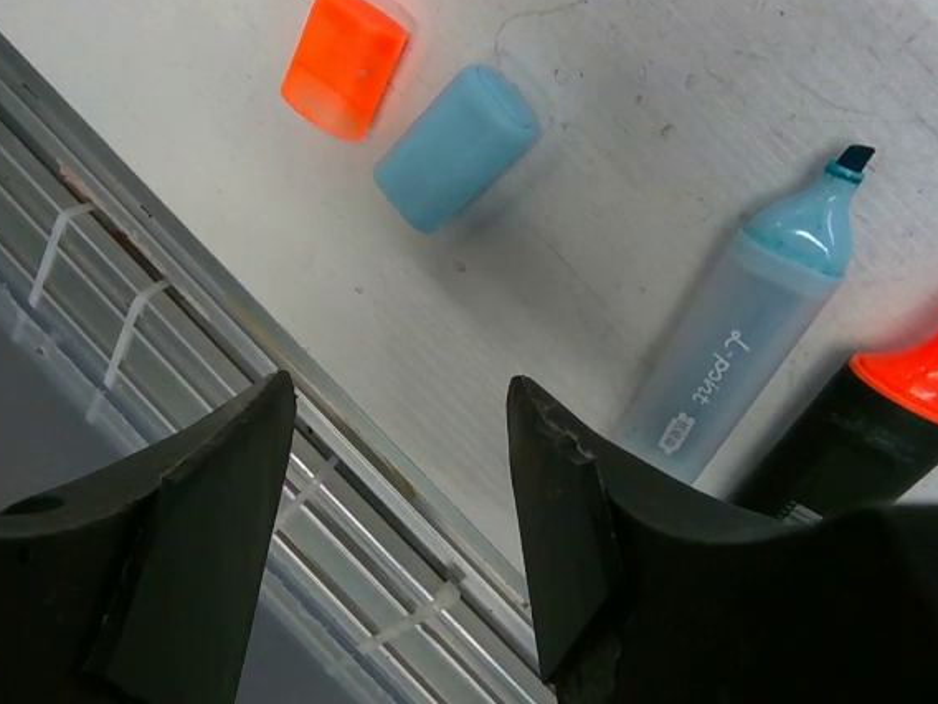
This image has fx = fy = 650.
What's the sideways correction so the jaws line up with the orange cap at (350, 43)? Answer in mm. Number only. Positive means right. -13
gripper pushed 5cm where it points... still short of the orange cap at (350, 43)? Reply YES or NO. YES
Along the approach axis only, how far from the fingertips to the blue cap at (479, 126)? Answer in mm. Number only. 48
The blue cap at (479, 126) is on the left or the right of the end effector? right
